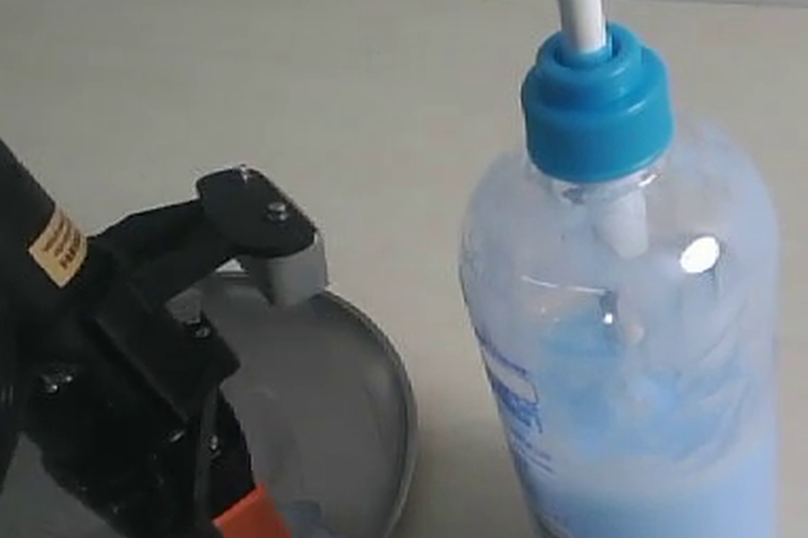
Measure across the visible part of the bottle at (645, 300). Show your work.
True size ≈ 8.3 cm
Opposite edges: (465, 300), (777, 300)
Size in pixels = 777 − 465 = 312 px
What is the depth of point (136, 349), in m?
0.325
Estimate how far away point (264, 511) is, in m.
0.395
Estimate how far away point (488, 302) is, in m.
0.268
